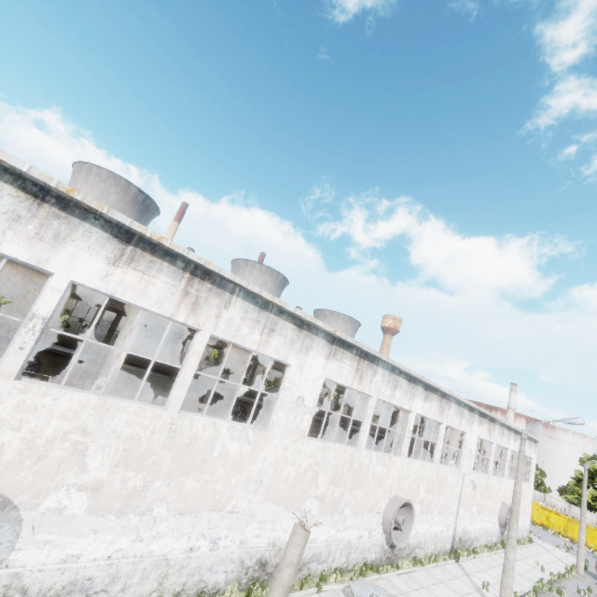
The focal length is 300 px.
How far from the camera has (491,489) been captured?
81.9 feet

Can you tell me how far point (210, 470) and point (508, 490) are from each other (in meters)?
30.9

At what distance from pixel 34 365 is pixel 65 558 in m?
18.6

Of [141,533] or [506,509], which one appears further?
[506,509]

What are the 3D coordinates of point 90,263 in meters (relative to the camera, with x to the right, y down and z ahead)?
(-5.57, -0.93, 7.97)

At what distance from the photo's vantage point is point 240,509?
10.6m

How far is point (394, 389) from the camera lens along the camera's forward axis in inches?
650

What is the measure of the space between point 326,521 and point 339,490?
4.45ft

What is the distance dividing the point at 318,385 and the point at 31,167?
1158 cm

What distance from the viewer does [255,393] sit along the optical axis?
31.9m

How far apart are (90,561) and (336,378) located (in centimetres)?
985

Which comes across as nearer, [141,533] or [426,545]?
[141,533]

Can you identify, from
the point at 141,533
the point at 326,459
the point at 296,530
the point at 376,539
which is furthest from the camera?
the point at 376,539

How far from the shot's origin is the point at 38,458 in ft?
23.9

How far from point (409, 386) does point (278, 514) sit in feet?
32.3

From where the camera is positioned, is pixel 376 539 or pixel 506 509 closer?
pixel 376 539

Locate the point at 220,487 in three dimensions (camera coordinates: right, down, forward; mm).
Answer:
(-2658, 6447, 10188)

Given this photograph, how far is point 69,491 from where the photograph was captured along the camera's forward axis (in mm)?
7656

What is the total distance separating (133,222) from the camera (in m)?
8.24

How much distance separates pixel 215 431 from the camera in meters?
10.1

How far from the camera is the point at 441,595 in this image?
14.9 meters

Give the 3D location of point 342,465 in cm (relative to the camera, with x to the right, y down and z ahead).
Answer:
(207, 777, 1392)

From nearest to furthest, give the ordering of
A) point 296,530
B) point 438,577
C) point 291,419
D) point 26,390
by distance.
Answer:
point 296,530 → point 26,390 → point 291,419 → point 438,577
